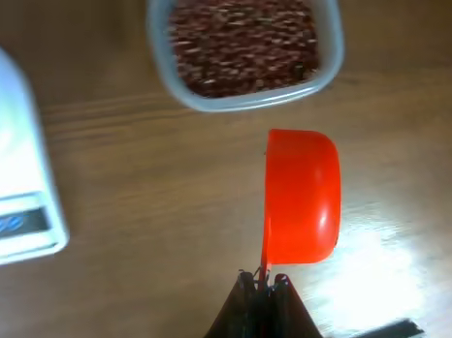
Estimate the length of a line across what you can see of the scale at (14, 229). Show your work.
Real span ≈ 18.2 cm
Opposite edges: (14, 65), (14, 261)
Span in the image = 261 − 65 = 196 px
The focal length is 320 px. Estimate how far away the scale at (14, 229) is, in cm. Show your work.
Depth = focal length × real span ÷ span in the image = 320 × 18.2 ÷ 196 = 29.7 cm
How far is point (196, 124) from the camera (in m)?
0.34
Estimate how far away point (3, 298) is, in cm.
31.0
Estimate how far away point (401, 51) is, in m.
0.38
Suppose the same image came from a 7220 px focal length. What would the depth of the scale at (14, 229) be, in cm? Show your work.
Depth = focal length × real span ÷ span in the image = 7220 × 18.2 ÷ 196 = 670.4 cm
